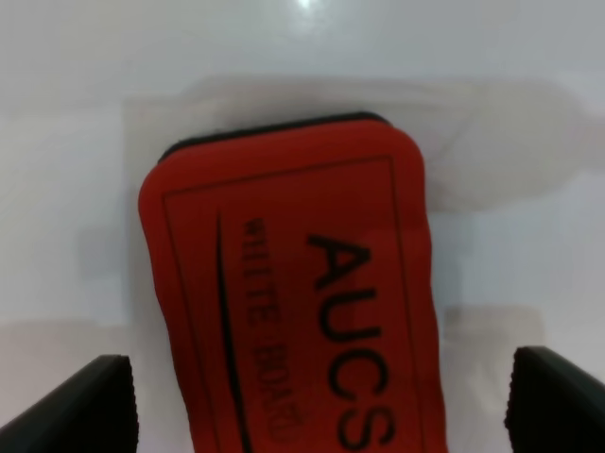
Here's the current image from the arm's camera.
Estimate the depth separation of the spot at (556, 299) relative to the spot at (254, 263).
3.7 cm
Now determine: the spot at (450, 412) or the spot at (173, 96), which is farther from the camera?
The spot at (450, 412)
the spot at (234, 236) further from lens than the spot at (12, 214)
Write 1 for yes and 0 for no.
0
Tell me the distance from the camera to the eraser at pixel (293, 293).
10.9 cm
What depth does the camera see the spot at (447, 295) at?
14.1 cm
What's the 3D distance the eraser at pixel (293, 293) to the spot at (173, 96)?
5.0 cm
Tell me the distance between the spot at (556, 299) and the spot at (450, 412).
3.9 cm
